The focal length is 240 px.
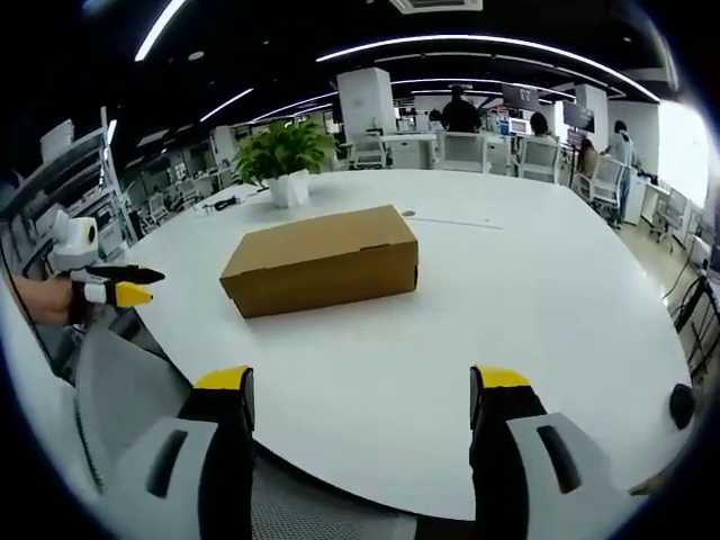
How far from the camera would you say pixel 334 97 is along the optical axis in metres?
4.90

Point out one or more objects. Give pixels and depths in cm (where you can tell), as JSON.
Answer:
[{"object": "closed brown cardboard shoe box", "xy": [321, 259], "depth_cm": 31.6}, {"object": "potted green plant", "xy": [281, 163]}, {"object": "round white table", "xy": [506, 304], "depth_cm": 31.3}]

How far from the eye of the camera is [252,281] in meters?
0.32

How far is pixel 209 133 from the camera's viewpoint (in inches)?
195.84

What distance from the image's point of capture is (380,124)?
475.0 cm

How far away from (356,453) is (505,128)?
5645 mm

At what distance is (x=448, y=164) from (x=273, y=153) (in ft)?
5.93

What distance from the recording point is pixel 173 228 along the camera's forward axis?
101.9 centimetres

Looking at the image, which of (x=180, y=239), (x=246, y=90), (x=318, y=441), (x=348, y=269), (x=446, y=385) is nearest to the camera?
(x=318, y=441)

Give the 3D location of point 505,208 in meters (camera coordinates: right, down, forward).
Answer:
(0.430, -0.170, 0.599)

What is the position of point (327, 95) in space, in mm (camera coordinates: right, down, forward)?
(-853, -4347, 4853)

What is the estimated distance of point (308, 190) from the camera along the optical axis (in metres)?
1.00

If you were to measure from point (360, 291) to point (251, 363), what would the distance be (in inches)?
7.72

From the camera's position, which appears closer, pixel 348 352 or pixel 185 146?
pixel 348 352

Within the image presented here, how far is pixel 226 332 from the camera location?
0.34 m

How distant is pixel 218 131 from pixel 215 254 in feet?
22.42

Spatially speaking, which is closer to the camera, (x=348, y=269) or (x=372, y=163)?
(x=348, y=269)

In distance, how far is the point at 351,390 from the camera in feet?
0.81
